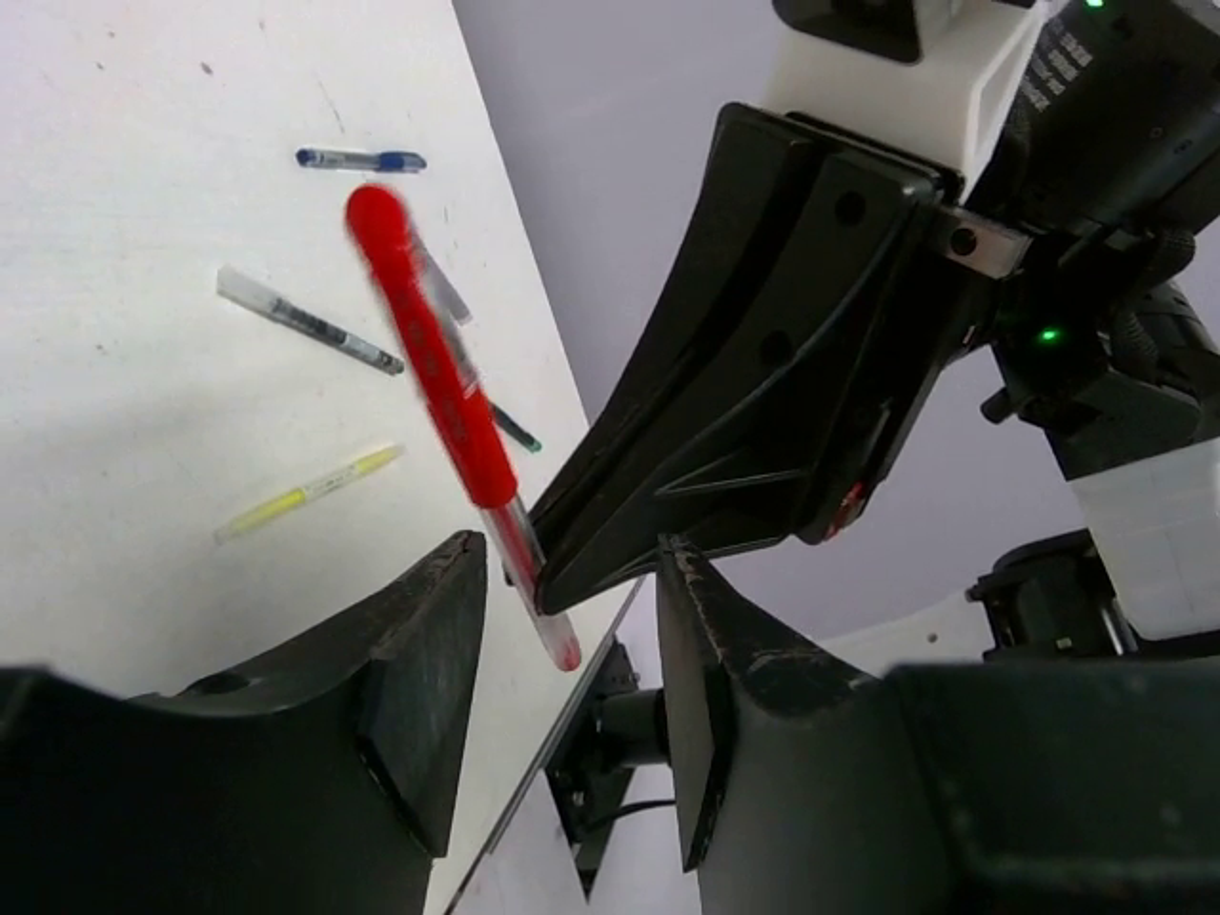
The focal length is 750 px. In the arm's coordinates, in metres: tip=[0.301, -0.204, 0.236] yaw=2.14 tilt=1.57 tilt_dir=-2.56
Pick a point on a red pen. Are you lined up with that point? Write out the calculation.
Red pen: pixel (378, 223)
Going straight down, the gripper lands: left of the picture
Offset right in the picture ≈ -0.072 m (measured parallel to the ground, though from here the point appears right of the landing spot)
Offset up in the picture ≈ 0.006 m
Picture right, in the arm's axes = (cos(yaw), sin(yaw)) = (cos(2.14), sin(2.14)) = (-0.539, 0.842)
Picture up, in the arm's axes = (-sin(yaw), cos(yaw)) = (-0.842, -0.539)
Move = offset right · picture right + offset up · picture up = -0.072 · (-0.539, 0.842) + 0.006 · (-0.842, -0.539) = (0.034, -0.064) m
Target = tip + move = (0.301, -0.204) + (0.034, -0.064) = (0.335, -0.268) m
Length of the move = √(0.034² + (-0.064)²) = 0.072 m
Lined up (within 0.02 m)? 0.072 ≥ 0.02, so no
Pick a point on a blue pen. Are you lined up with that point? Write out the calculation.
Blue pen: pixel (311, 157)
Going straight down, the gripper lands: left of the picture
Offset right in the picture ≈ 0.020 m
Offset up in the picture ≈ 0.353 m
Picture right, in the arm's axes = (cos(yaw), sin(yaw)) = (cos(2.14), sin(2.14)) = (-0.539, 0.842)
Picture up, in the arm's axes = (-sin(yaw), cos(yaw)) = (-0.842, -0.539)
Move = offset right · picture right + offset up · picture up = 0.020 · (-0.539, 0.842) + 0.353 · (-0.842, -0.539) = (-0.308, -0.173) m
Target = tip + move = (0.301, -0.204) + (-0.308, -0.173) = (-0.007, -0.377) m
Length of the move = √((-0.308)² + (-0.173)²) = 0.353 m
Lined up (within 0.02 m)? 0.353 ≥ 0.02, so no
